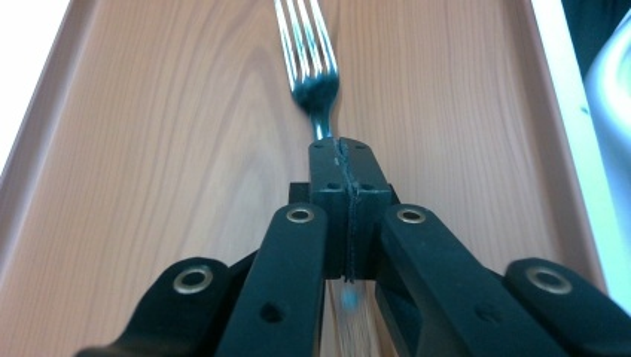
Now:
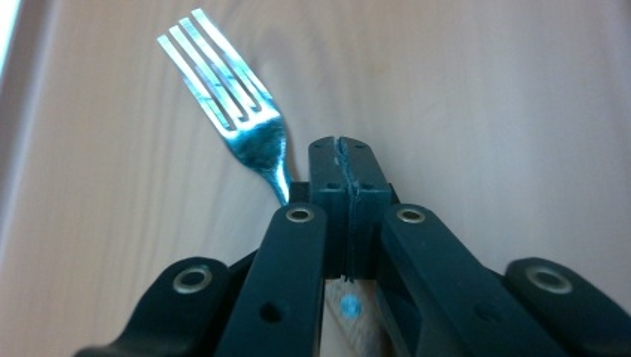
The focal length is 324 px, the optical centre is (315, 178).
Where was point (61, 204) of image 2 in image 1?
[75, 179]
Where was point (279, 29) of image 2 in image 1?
[263, 48]
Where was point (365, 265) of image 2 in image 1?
on the gripper
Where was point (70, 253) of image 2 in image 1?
[79, 217]
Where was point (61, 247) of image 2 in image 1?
[72, 213]
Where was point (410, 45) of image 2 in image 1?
[358, 62]
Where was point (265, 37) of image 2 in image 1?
[252, 54]
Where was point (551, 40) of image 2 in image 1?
[457, 60]
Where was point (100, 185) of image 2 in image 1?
[110, 163]
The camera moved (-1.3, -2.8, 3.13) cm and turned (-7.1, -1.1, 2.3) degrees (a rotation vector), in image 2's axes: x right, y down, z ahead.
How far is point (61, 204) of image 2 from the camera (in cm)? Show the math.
In image 1: (75, 179)
Lens distortion: small
Without the rotation = (75, 179) rotated by (7.1, 1.1, -2.3) degrees = (83, 148)
Disparity in y = 148 - 204 = -56 px
Pixels from centre = 148 - 178 = -30 px
Depth = (focal length × move down - pixels from centre × move ahead) / disparity = (324 × (-2.8) - (-30) × 3.13) / (-56) = (-907.2 - (-93.9)) / (-56) = -813.3 / (-56) = 14.5 cm
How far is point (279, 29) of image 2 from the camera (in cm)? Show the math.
In image 1: (263, 48)
Lens distortion: small
Without the rotation = (263, 48) rotated by (7.1, 1.1, -2.3) degrees = (260, 1)
Disparity in y = 1 - 29 = -28 px
Pixels from centre = 1 - 178 = -177 px
Depth = (focal length × move down - pixels from centre × move ahead) / disparity = (324 × (-2.8) - (-177) × 3.13) / (-28) = (-907.2 - (-554.01)) / (-28) = -353.19 / (-28) = 12.6 cm
